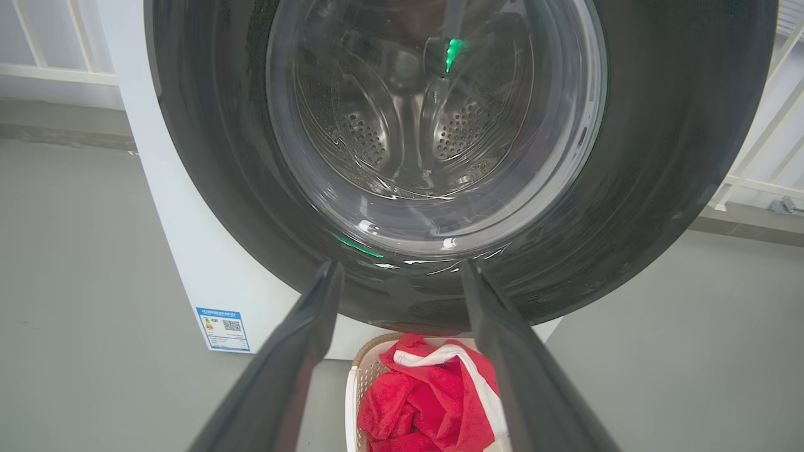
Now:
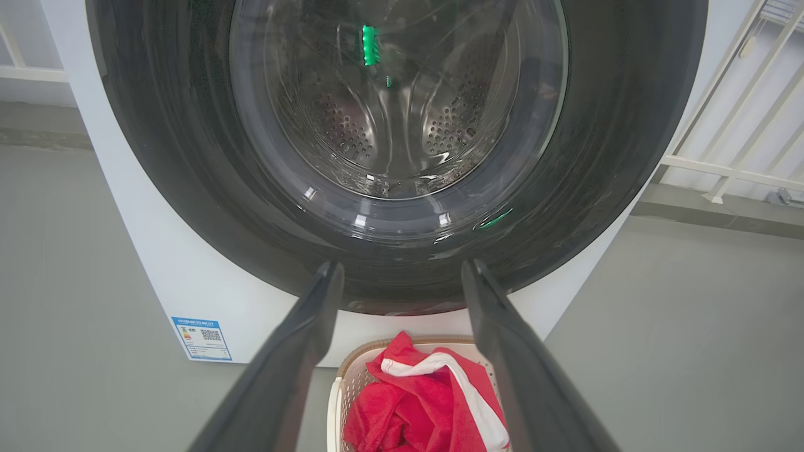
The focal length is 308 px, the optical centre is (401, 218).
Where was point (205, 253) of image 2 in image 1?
[233, 247]
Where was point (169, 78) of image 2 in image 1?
[214, 87]
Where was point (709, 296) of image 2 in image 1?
[711, 301]
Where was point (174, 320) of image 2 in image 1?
[198, 310]
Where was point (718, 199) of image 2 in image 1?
[722, 207]
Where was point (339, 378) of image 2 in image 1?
[355, 367]
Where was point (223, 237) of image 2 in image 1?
[254, 232]
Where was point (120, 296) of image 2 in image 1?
[142, 289]
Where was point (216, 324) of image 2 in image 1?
[238, 315]
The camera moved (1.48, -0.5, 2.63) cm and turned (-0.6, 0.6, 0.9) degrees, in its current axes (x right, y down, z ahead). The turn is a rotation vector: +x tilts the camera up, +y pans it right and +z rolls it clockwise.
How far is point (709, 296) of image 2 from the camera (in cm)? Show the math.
In image 1: (711, 301)
Lens distortion: too large to triangulate
Depth ≈ 82.3 cm
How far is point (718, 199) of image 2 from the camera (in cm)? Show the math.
In image 1: (722, 207)
Lens distortion: too large to triangulate
Depth ≈ 110.1 cm
